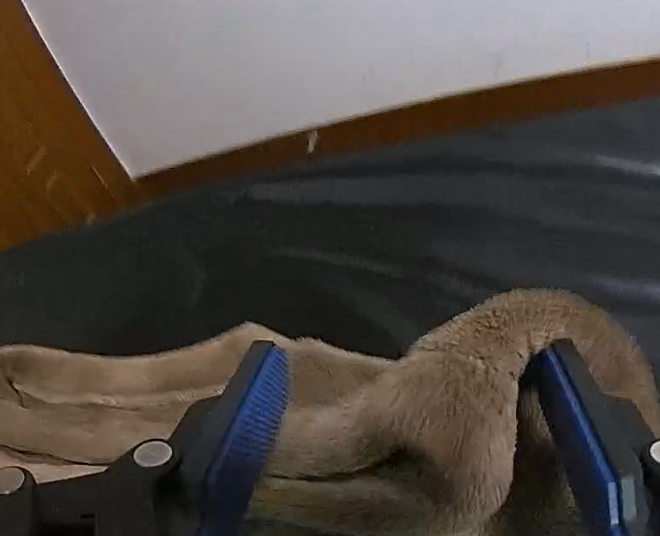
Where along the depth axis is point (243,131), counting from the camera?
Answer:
approximately 1.63 m
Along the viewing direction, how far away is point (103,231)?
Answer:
approximately 0.36 m
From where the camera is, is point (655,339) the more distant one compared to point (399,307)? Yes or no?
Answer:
no
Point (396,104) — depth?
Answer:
approximately 1.48 m
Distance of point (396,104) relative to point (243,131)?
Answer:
approximately 0.50 m
